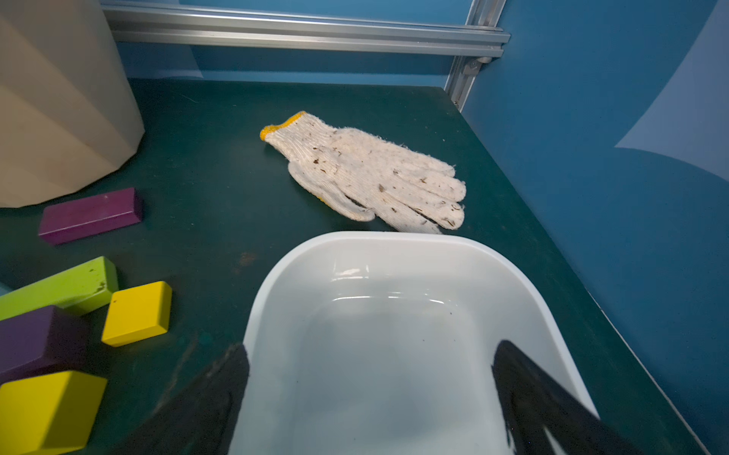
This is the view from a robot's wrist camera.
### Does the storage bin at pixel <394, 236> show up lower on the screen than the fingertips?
no

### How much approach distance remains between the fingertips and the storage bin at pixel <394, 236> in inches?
3.3 inches

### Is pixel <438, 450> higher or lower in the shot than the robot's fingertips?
lower

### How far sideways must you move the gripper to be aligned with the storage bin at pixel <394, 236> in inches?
right by 0.7 inches

